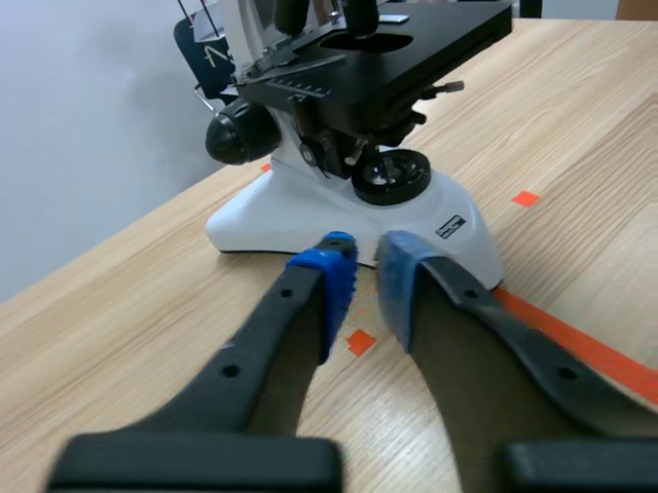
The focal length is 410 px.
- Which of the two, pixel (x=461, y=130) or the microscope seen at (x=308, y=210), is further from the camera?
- pixel (x=461, y=130)
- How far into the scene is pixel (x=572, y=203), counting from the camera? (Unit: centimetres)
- 37.0cm
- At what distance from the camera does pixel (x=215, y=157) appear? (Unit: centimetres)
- 35.7cm
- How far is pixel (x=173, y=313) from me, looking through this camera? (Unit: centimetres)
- 40.6cm
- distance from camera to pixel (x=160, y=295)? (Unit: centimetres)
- 43.2cm
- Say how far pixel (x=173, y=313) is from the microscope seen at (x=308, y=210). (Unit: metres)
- 0.175m
